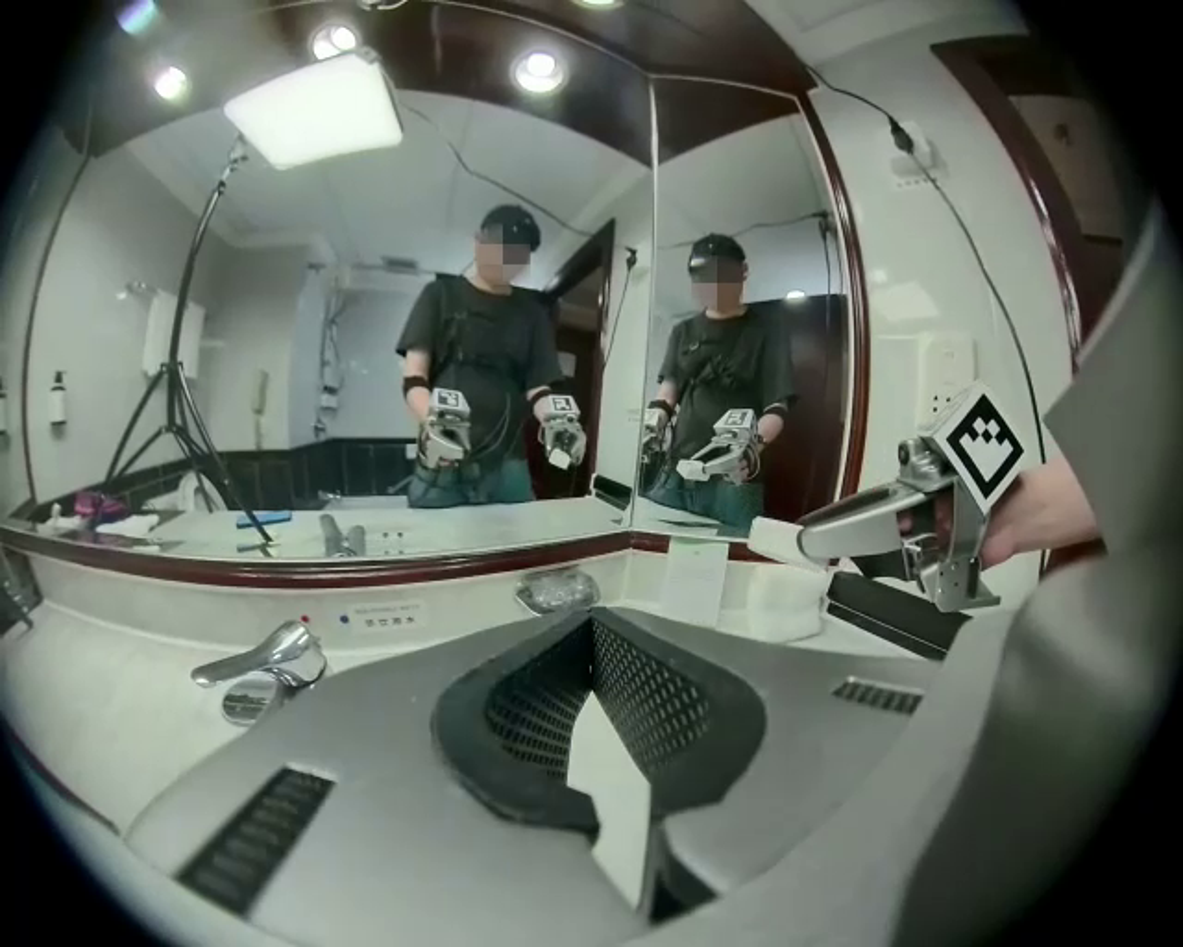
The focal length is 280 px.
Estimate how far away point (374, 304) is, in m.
1.677
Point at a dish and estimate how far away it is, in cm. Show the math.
Position in the image: (557, 594)
Edges: (516, 597), (595, 584)
Apparent size = √((595 - 516)² + (597 - 584)²) = 80 px
Real size ≈ 10.7 cm
Depth = focal length · real size / apparent size = 280 · 10.7 / 80 = 37.5 cm
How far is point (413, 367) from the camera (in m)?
0.731
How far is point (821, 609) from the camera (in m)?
0.365
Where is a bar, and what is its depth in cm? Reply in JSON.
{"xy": [793, 542], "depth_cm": 19.2}
